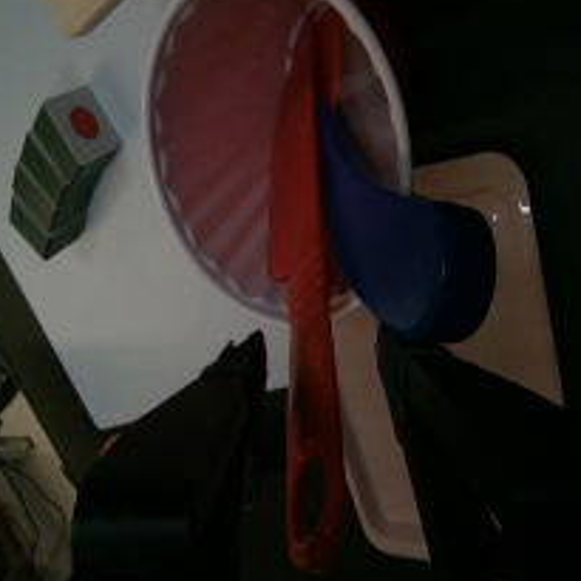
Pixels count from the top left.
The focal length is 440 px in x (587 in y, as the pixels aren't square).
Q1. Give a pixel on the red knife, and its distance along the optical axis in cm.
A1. [304, 279], 14.7 cm

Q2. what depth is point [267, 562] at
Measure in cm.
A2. Relative to the camera, point [267, 562] sits at a depth of 42.9 cm.

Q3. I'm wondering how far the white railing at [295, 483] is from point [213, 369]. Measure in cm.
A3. I can't answer that: there isn't a white railing in the photo.

